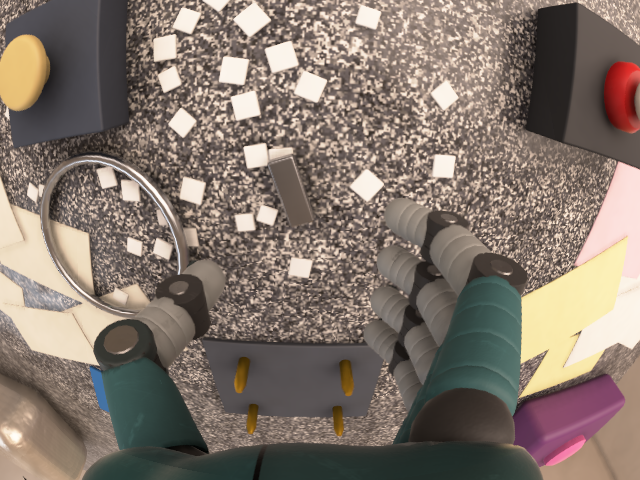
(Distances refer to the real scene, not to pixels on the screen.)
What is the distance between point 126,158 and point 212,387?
0.872 feet

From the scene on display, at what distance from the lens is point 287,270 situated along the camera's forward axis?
0.793 feet

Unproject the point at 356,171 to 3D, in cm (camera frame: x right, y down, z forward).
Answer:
(2.5, -4.6, 20.5)

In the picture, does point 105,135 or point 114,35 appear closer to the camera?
point 114,35

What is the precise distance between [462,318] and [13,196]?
365 mm

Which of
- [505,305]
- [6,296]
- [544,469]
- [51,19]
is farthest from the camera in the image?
[544,469]

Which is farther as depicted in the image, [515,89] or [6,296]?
[6,296]

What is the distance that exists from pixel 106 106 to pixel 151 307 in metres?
0.137

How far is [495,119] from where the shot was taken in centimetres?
18.7

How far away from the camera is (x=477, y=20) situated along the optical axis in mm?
153

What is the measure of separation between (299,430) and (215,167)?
0.360 meters

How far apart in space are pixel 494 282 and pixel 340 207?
15.4 cm

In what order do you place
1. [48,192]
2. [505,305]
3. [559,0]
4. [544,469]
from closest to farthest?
1. [505,305]
2. [559,0]
3. [48,192]
4. [544,469]

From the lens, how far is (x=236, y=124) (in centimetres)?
18.7

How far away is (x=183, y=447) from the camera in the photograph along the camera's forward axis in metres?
0.060

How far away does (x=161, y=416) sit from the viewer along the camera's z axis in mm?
64

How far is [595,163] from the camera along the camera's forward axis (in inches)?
7.88

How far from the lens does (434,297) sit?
106 millimetres

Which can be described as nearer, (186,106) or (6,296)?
(186,106)

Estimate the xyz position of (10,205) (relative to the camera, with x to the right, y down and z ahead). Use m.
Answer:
(-0.308, -0.034, 0.196)

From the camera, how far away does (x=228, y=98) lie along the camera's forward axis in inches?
7.02

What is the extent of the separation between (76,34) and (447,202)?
28.2 cm

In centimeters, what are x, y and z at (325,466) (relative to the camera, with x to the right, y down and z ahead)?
(0.1, 2.7, 3.0)
